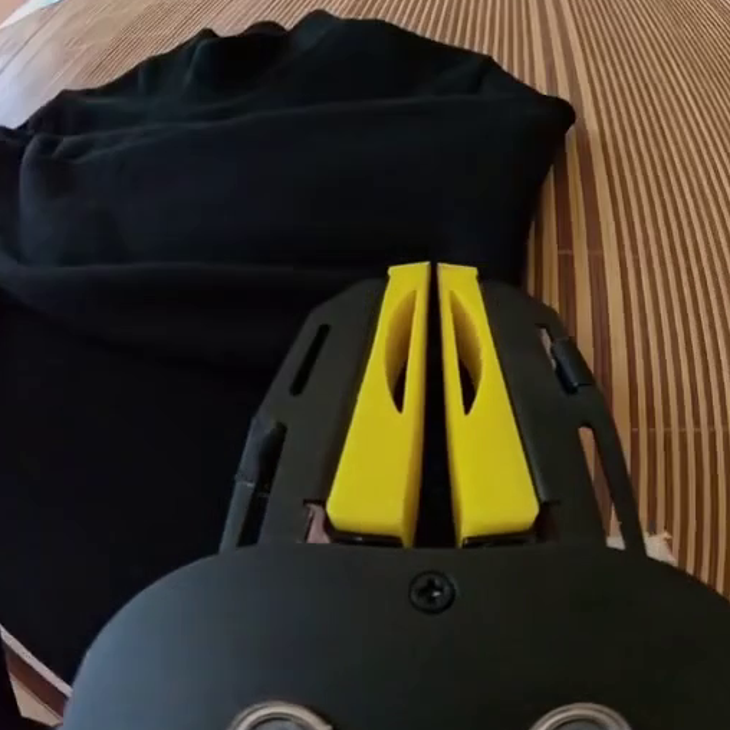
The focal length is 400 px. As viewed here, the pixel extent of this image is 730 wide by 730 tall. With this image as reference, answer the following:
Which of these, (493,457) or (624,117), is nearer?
(493,457)

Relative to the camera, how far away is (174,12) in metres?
0.363

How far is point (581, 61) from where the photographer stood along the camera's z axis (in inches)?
8.94

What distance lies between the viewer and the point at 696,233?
0.565 feet

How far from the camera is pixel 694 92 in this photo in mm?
197

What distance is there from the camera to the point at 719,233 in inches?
6.57

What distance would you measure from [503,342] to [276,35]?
323 mm

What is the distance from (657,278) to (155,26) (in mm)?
593

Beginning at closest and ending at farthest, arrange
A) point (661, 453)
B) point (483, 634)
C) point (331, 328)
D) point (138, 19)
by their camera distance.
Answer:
point (483, 634) → point (331, 328) → point (661, 453) → point (138, 19)

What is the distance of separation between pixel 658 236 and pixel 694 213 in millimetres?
38

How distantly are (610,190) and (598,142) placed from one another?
4.2 cm

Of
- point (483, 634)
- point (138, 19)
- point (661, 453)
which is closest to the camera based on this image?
point (483, 634)

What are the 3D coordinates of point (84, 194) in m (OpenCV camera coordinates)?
(-0.206, -0.107, 0.236)

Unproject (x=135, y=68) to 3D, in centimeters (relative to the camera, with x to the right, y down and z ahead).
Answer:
(-24.0, -26.9, 29.4)

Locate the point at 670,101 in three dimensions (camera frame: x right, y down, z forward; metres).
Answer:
(0.228, -0.191, 0.200)

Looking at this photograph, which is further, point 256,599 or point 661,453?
point 661,453

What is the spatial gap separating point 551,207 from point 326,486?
192 millimetres

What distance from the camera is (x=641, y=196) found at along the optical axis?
7.27 inches

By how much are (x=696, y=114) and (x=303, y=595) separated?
0.358 m

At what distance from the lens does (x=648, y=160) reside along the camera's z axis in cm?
19.1

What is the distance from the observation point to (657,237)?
0.176 metres

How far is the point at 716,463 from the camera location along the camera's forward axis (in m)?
0.140
